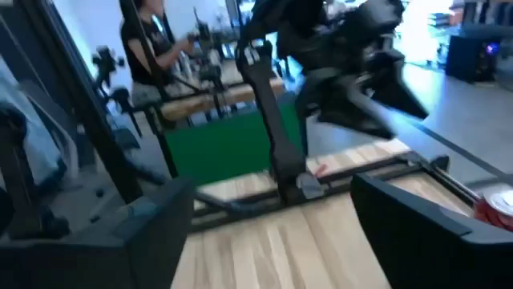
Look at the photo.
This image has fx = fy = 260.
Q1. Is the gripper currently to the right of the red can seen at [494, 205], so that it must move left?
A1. No

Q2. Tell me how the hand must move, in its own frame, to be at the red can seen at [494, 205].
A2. 31.4 centimeters to the right; 14.8 centimeters down; 20.5 centimeters forward

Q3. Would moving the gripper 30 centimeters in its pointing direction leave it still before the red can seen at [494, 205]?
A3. No

